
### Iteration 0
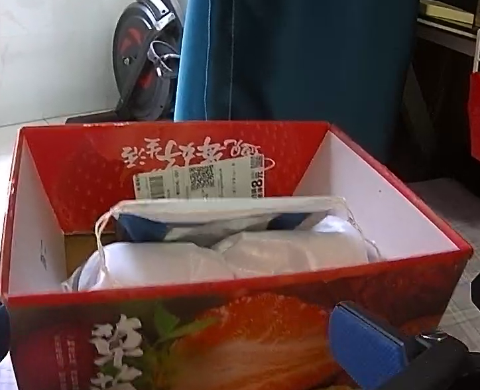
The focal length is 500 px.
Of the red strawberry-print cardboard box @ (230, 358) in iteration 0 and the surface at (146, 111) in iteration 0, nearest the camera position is the red strawberry-print cardboard box @ (230, 358) in iteration 0.
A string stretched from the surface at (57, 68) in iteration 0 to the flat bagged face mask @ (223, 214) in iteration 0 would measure 74.9 inches.

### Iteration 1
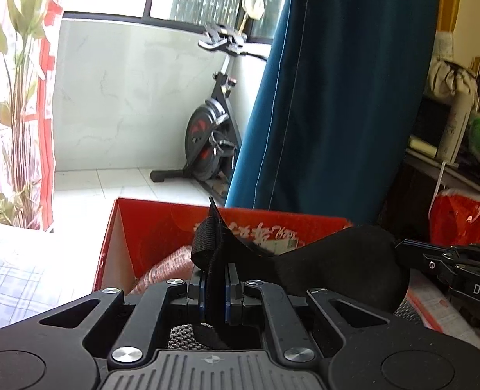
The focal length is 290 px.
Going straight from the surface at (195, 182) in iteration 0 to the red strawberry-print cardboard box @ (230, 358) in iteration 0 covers 8.7 inches.
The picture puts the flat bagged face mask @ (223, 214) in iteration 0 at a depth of 13.8 inches.
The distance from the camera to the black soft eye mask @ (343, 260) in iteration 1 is 7.9 inches.
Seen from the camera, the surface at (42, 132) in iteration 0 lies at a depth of 16.1 inches.
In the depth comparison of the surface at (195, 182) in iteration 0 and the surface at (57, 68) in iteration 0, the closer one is the surface at (195, 182) in iteration 0.
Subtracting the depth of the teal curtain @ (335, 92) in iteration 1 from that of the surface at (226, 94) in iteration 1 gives 45.4 inches.
